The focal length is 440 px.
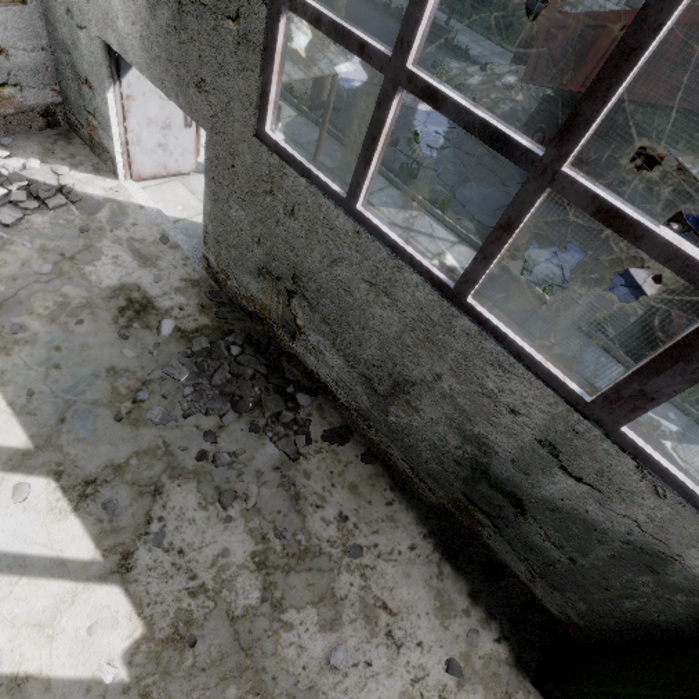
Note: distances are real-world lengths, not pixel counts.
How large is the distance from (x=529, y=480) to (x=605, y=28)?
10.1 meters

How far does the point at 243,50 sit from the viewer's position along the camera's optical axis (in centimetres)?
395

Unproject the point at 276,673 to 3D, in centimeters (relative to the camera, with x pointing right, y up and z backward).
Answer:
(-68, -296, -407)

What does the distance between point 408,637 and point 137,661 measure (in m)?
2.56

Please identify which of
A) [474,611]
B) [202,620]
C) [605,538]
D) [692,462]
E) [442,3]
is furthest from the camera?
[442,3]

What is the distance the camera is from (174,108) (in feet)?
22.4

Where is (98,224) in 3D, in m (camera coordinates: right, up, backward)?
(-3.88, 1.93, -6.55)

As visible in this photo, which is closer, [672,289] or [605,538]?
[605,538]

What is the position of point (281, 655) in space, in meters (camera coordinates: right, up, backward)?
(-0.65, -2.86, -4.16)

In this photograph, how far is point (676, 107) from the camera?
8667 millimetres

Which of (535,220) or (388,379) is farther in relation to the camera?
(535,220)

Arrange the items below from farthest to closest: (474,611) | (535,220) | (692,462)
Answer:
1. (535,220)
2. (692,462)
3. (474,611)

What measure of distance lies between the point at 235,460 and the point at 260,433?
0.45 metres

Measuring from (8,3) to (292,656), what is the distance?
917 centimetres

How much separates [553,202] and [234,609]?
35.5 feet

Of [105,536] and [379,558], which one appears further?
[379,558]

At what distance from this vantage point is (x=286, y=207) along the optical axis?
4579 millimetres

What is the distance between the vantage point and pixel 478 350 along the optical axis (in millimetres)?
3753

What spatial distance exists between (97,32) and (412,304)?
5599mm

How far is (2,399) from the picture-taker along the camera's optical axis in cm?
470

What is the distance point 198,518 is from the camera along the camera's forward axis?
461cm

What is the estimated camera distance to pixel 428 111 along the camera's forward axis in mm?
12404

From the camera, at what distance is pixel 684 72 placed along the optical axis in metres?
7.89
